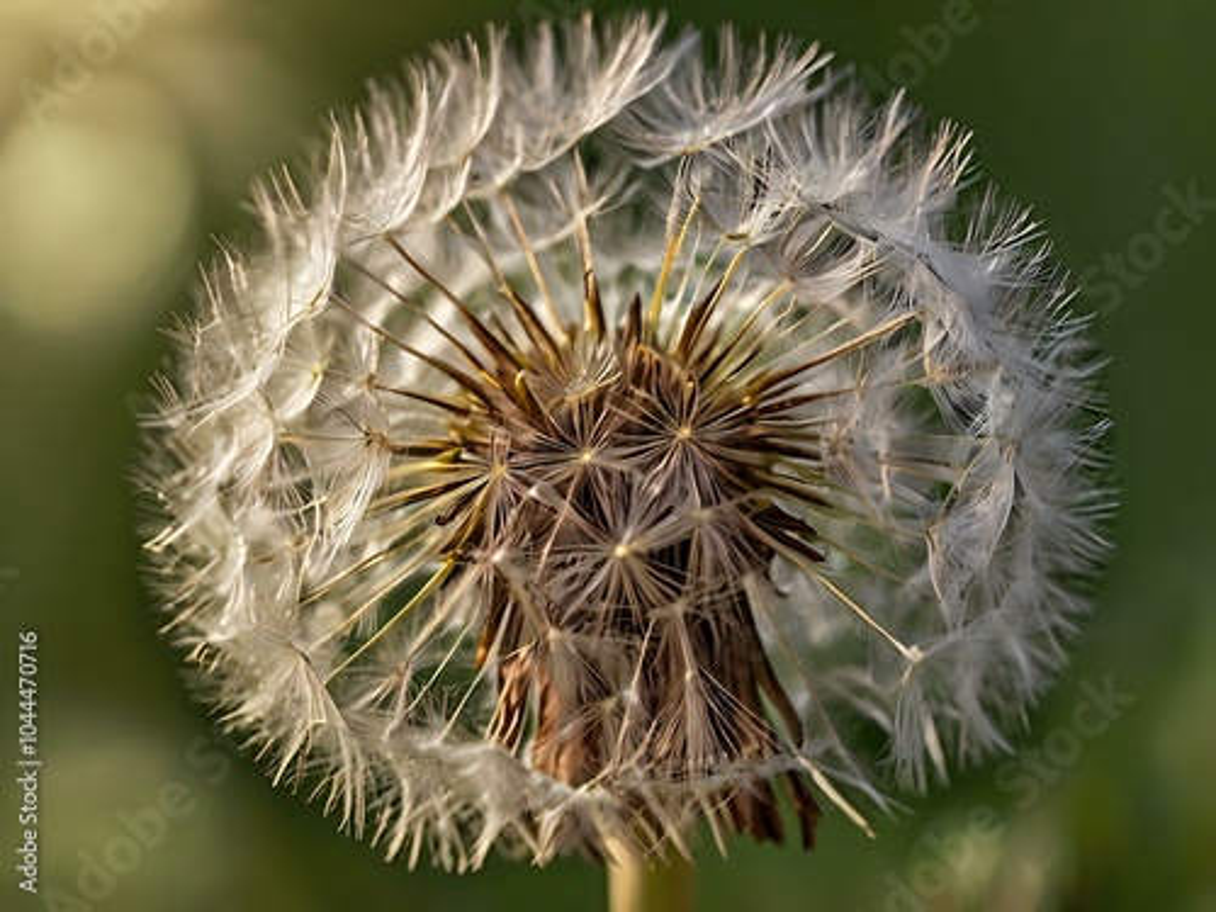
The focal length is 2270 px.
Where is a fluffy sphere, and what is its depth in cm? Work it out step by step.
Position in the image: (626, 453)
Opposite edges: (159, 511), (1093, 395)
Size in pixels = sqrt((1093 - 159)**2 + (511 - 395)**2) = 941 px
Actual size ~ 4.4 cm
Depth = focal length * actual size / size in pixels = 2270 * 4.4 / 941 = 10.6 cm
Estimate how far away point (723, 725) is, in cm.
10.0
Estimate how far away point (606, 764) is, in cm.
10.0
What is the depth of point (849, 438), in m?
0.102
